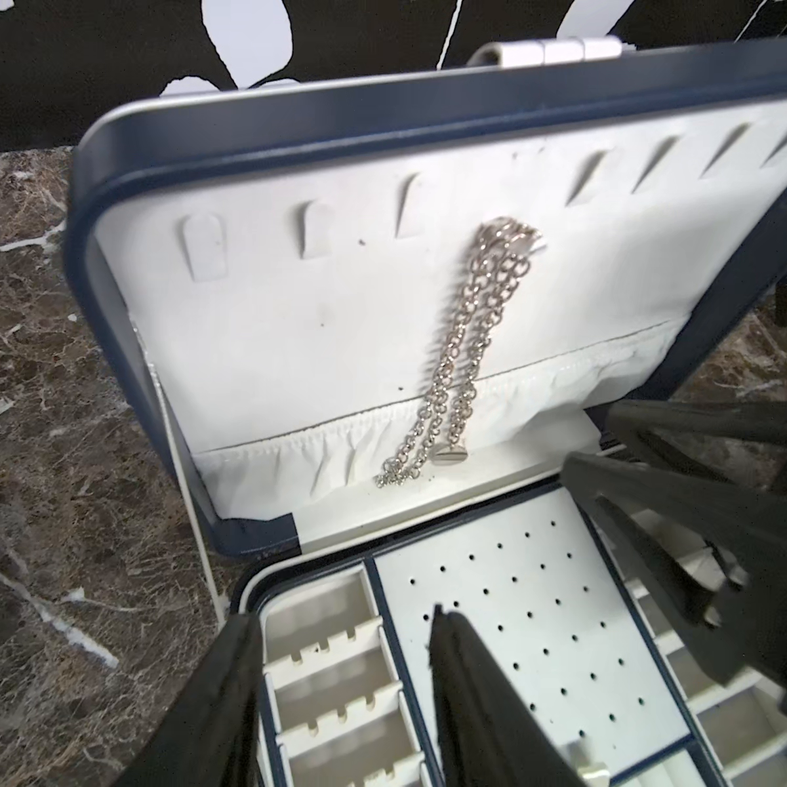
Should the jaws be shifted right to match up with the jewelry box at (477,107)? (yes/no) Yes
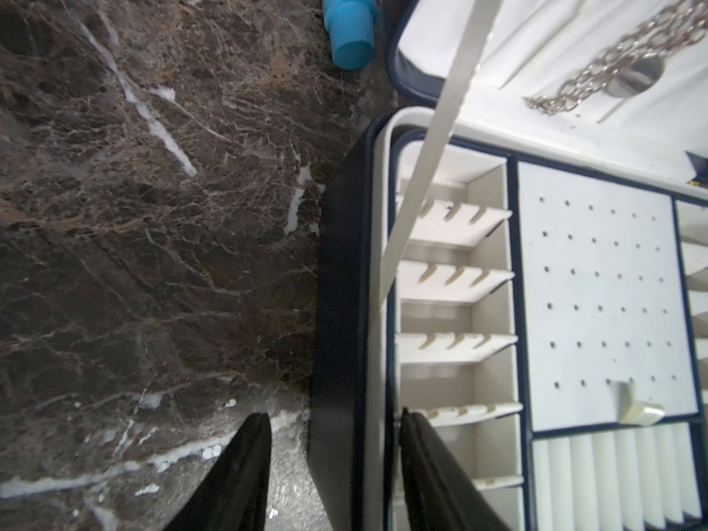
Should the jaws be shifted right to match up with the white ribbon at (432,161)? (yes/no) Yes
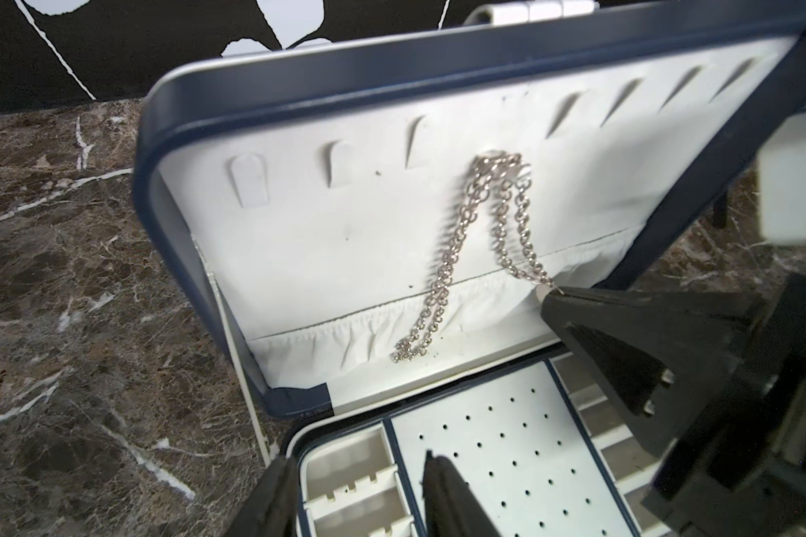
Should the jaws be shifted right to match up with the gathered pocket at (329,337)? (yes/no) No
